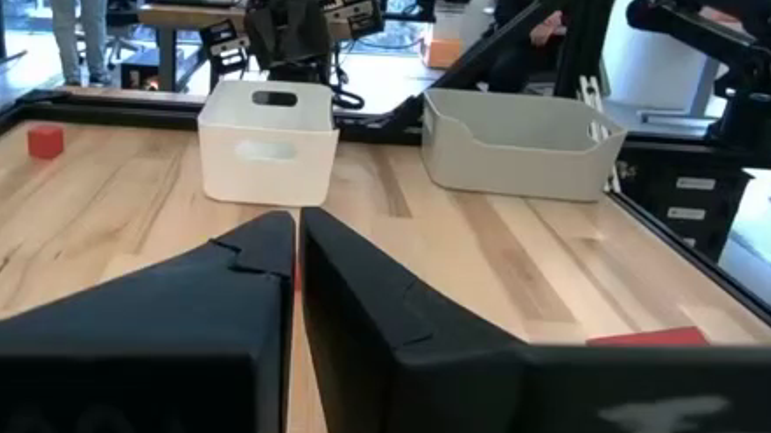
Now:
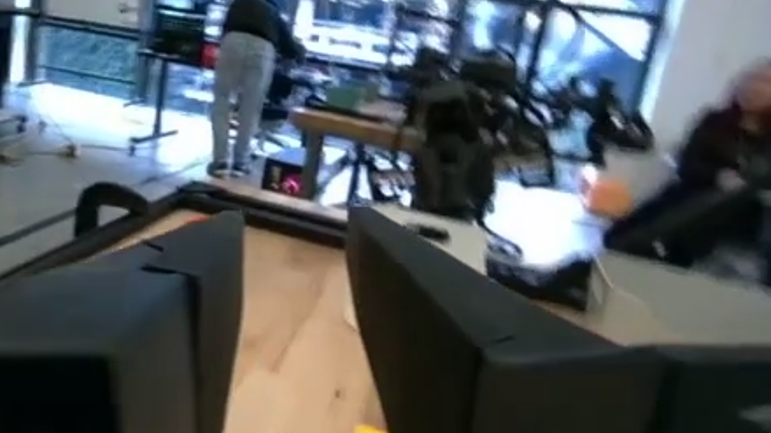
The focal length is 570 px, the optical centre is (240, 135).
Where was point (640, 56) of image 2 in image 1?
out of view
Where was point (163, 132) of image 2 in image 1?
[9, 56]
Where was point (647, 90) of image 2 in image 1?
out of view
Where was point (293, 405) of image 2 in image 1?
hidden
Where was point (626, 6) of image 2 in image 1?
out of view
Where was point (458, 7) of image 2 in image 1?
out of view
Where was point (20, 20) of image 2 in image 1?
out of view
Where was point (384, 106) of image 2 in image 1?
out of view
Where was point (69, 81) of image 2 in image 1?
out of view
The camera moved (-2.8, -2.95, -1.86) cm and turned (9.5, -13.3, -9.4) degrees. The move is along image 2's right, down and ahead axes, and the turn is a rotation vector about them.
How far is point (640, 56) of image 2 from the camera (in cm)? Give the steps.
Match in image 1: out of view, so can't triangulate
Depth ≈ 369.8 cm
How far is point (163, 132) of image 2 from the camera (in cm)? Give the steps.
Match in image 1: (9, 56)
Lens distortion: small
With the camera's turn undone = (9, 56) rotated by (-9.5, 13.3, 9.4) degrees = (161, 129)
Shift in y = 129 − 132 = -3 px, too small to triangulate
Depth ≈ 487.0 cm
